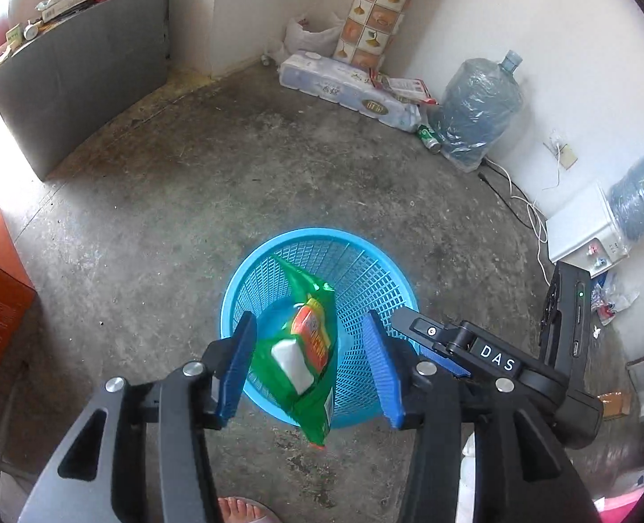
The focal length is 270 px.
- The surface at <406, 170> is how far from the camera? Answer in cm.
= 78.6
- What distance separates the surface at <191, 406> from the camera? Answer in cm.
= 6.2
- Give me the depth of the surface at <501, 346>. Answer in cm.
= 12.0
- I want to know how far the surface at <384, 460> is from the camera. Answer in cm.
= 45.1
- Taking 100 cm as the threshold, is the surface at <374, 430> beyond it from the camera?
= No.
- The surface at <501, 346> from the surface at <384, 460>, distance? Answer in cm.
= 50.0
